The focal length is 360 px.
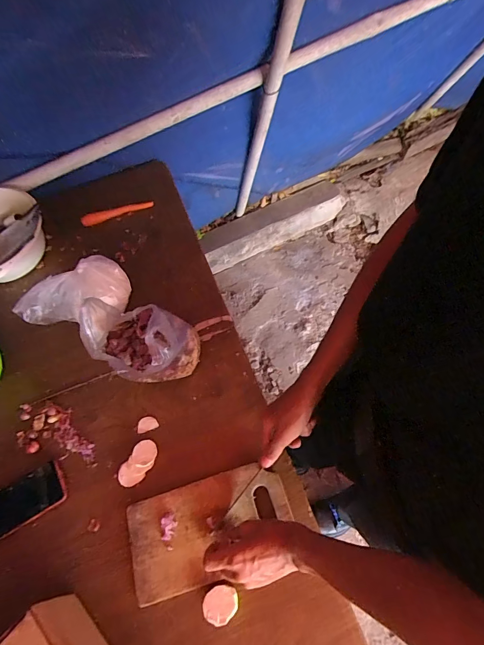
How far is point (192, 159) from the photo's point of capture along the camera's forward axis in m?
1.140

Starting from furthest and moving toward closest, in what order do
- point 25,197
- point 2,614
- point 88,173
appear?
point 88,173
point 25,197
point 2,614

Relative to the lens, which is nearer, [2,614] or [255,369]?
[2,614]

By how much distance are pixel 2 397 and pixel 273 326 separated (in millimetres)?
1077

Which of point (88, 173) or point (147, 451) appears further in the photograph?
point (88, 173)

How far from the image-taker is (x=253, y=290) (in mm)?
1704

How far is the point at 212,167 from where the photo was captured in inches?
48.83

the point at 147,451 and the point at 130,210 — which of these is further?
the point at 130,210

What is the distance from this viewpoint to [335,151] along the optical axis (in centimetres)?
159.8

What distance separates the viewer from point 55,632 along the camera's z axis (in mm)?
444

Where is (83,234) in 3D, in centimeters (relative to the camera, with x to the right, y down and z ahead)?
(-39.7, -21.9, 89.6)

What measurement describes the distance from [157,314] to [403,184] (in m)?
1.719

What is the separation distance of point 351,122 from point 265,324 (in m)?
0.855

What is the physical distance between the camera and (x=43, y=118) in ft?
2.624

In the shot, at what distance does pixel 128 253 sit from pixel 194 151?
1.440ft

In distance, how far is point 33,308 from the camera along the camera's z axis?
2.072 ft

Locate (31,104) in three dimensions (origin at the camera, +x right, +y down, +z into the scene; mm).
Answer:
(-445, -460, 757)

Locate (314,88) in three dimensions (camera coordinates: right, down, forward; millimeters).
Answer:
(213, -688, 1052)

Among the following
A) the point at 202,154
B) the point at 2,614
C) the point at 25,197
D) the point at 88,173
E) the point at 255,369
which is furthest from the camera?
the point at 255,369

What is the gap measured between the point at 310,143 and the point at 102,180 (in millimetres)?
776

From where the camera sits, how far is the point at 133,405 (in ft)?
2.230

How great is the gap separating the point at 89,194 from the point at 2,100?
37.1 cm

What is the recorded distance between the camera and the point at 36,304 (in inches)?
25.20
